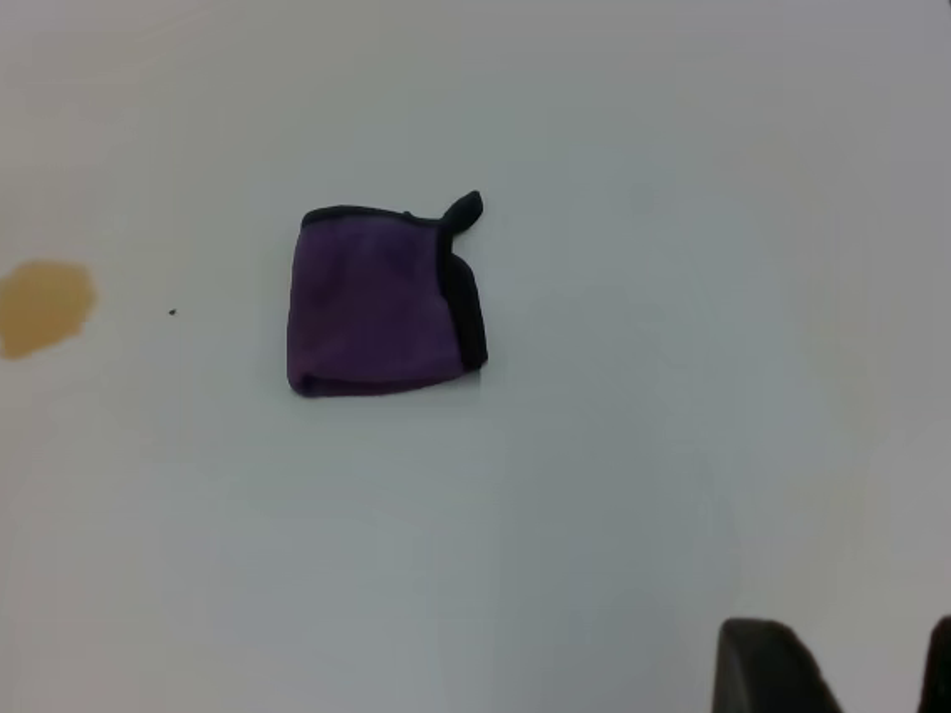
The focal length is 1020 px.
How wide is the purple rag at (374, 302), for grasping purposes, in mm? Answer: Close to 107 mm.
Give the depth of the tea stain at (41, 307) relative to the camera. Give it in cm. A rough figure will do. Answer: Roughly 59 cm.
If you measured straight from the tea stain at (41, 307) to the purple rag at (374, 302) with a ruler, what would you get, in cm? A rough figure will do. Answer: About 19 cm, straight-line.
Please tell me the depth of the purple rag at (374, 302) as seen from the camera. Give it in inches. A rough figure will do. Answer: It's about 23 in away.
